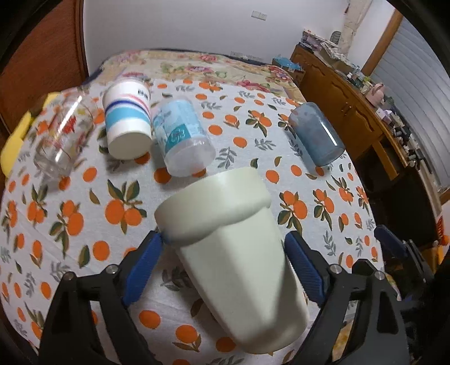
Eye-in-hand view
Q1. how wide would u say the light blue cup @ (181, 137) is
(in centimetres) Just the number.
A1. 4.9

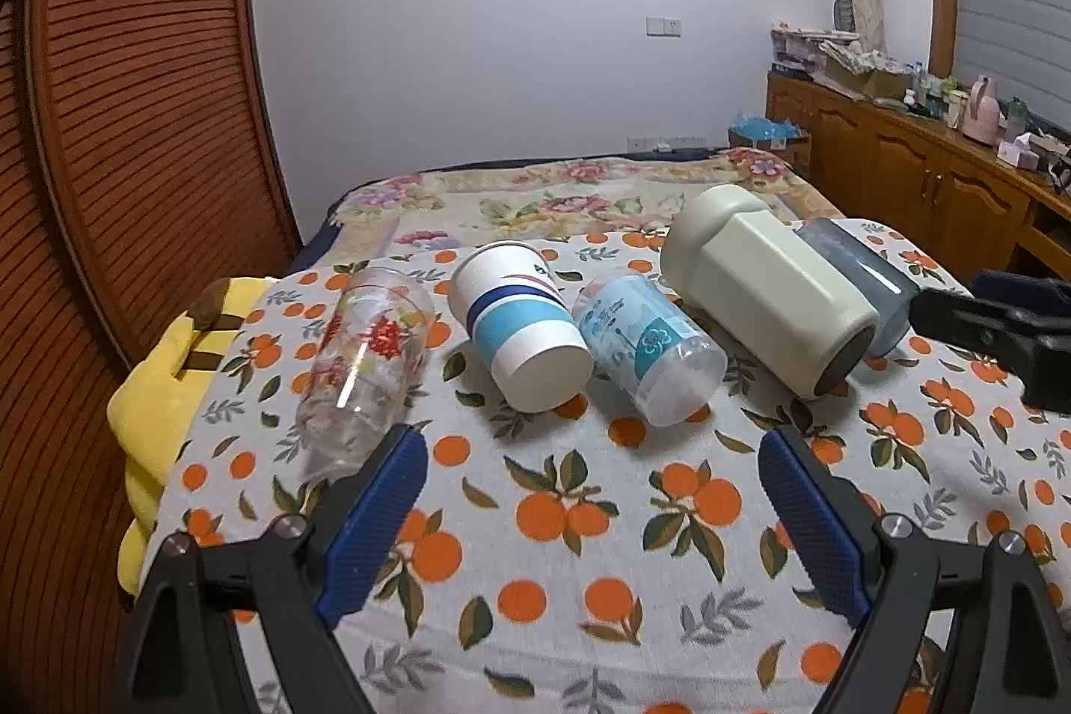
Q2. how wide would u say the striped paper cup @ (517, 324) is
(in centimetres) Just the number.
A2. 5.5

